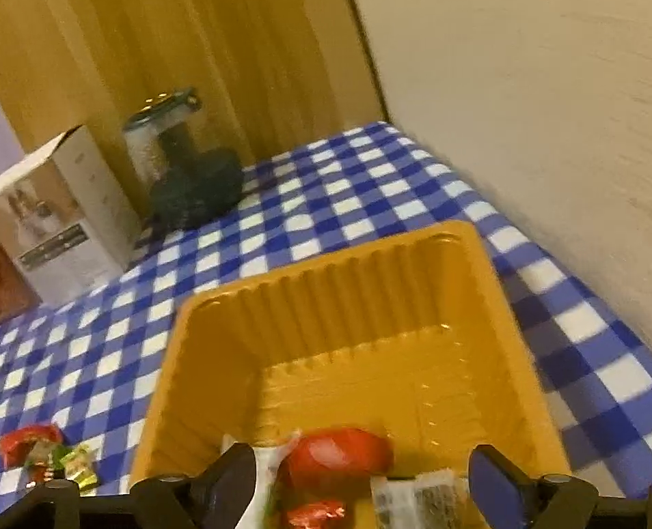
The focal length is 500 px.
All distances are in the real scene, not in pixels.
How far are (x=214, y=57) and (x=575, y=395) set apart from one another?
0.61 meters

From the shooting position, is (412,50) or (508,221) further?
(412,50)

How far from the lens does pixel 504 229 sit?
16.57 inches

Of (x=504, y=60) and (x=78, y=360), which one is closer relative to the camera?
(x=504, y=60)

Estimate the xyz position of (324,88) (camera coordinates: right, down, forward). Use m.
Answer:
(-0.005, -0.255, 0.709)

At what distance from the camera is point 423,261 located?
34.1 centimetres

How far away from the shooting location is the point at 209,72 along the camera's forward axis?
66.4 centimetres

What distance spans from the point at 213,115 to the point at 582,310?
55.8 cm

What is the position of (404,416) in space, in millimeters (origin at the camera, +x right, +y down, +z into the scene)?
(48, 92, 301)

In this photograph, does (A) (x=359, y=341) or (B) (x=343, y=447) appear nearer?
(B) (x=343, y=447)

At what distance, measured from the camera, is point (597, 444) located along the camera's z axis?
236 mm

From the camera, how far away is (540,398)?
201mm

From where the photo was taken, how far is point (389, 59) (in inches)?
24.58

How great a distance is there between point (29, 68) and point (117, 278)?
0.33 m

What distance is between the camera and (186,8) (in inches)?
24.06

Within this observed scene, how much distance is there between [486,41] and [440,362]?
24.3cm

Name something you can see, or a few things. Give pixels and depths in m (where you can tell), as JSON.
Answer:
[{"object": "red snack packet", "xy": [340, 450], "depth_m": 0.254}, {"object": "dark glass jar", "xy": [182, 162]}, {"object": "orange plastic tray", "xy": [507, 323], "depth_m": 0.245}, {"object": "white carton", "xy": [59, 222], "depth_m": 0.568}]

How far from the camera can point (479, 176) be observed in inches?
19.08
